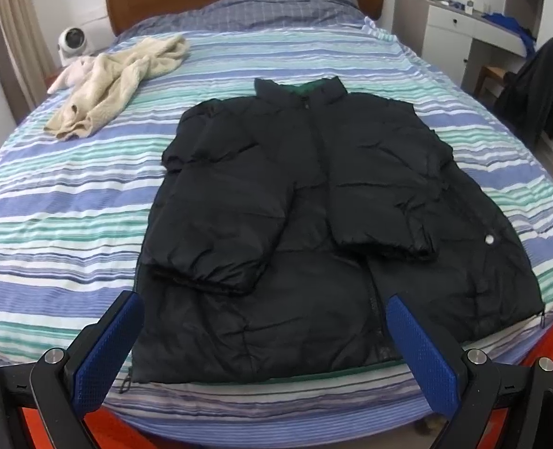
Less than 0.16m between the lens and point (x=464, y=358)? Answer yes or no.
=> yes
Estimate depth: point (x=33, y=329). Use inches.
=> 9.8in from the camera.
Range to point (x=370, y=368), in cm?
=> 25.8cm, roughly.
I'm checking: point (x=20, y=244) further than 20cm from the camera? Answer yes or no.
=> yes
